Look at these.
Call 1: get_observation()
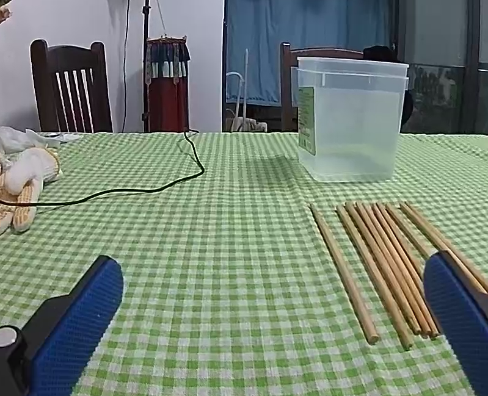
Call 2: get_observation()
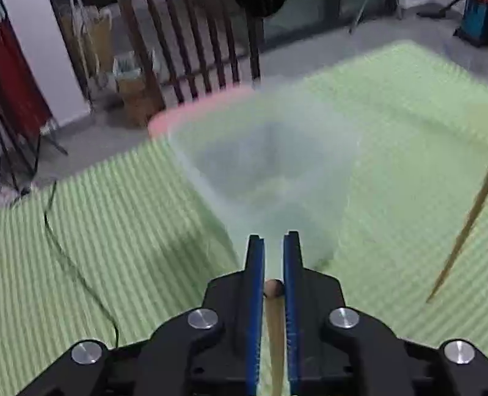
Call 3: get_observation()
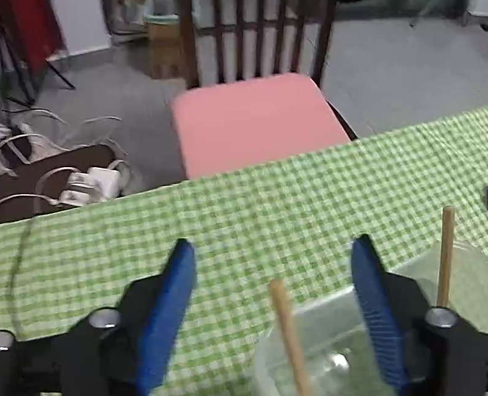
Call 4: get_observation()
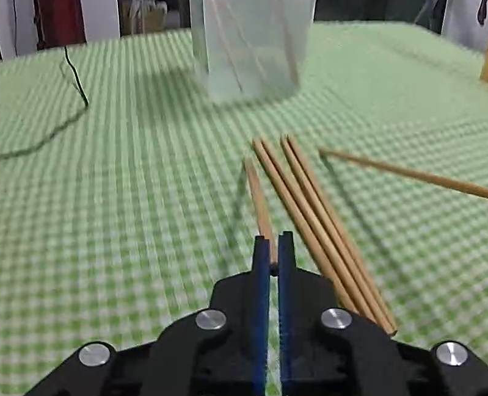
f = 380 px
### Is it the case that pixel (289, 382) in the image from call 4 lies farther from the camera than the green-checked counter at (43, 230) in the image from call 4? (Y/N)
N

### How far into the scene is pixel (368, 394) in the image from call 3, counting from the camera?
The depth is 309 millimeters.

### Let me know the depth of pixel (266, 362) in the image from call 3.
Close to 179 millimeters.

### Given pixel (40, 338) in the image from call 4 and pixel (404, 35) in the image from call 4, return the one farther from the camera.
The farther one is pixel (404, 35) in the image from call 4.

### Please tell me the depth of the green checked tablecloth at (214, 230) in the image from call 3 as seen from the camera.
Depth: 400 millimeters.

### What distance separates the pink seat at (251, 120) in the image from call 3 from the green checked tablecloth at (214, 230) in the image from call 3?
approx 491 millimeters

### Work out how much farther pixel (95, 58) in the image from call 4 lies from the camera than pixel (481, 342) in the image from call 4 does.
Approximately 380 millimeters.

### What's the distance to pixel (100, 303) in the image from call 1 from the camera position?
It's 103 millimeters away.

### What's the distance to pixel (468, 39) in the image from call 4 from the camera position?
Its depth is about 2410 millimeters.

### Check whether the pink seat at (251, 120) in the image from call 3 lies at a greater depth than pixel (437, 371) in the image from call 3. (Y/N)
Y

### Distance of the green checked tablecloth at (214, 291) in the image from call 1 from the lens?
Estimated at 286 millimeters.

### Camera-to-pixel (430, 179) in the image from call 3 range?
I'd estimate 444 millimeters.

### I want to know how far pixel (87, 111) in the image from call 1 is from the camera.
Around 1060 millimeters.

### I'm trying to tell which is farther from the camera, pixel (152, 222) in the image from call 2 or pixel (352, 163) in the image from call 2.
Pixel (152, 222) in the image from call 2 is deeper.

